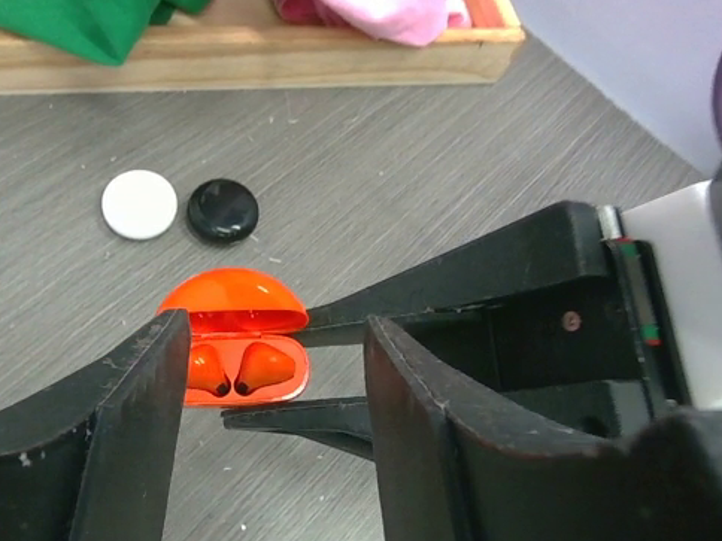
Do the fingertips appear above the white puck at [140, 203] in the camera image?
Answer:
No.
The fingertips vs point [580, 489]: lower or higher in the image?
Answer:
In the image, the fingertips appear higher than point [580, 489].
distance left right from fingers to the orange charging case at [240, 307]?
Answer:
Maybe 1.0 cm to the left.
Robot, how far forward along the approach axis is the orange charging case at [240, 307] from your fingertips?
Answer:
Close to 1.5 cm.
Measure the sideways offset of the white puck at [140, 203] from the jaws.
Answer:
9.2 cm to the left, roughly.
